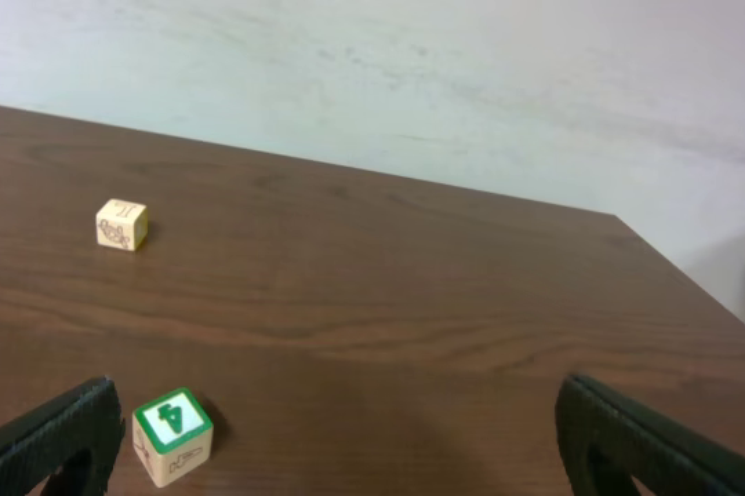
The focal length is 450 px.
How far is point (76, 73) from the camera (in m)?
0.556
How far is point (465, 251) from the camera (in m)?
0.492
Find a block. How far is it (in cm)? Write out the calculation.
Position in the image: (171, 420)
Edge pixels: (152, 401), (192, 469)
Size in the image = √((192 − 152)² + (469 − 401)²) = 79 px
Actual size ≈ 4.1 cm
Depth = focal length × actual size / size in the image = 450 × 4.1 / 79 = 23.4 cm
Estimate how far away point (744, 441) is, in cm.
34.3
